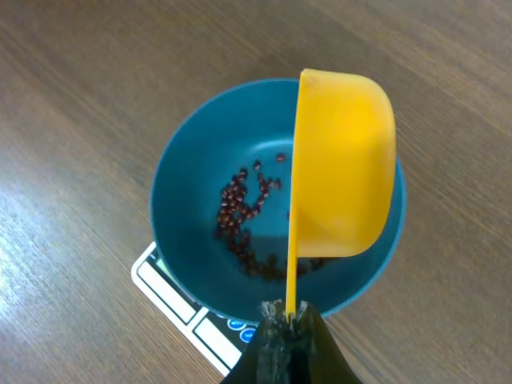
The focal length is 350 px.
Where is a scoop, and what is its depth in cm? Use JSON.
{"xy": [344, 142], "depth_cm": 10.6}
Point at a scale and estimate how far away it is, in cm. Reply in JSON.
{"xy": [220, 336], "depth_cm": 28.3}
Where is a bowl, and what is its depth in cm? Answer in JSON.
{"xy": [234, 133], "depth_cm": 28.1}
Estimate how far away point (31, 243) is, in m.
0.333
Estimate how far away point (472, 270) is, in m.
0.304
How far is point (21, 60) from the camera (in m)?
0.399
